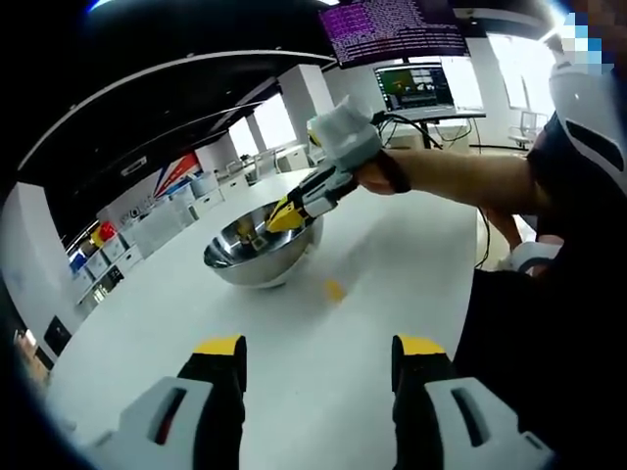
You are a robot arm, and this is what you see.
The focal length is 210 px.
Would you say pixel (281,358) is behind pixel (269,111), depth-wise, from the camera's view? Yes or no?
no
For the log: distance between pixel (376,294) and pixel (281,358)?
14 cm
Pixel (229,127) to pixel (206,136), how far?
84 cm
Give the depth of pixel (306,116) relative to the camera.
392 cm
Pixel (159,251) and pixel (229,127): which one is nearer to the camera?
pixel (159,251)
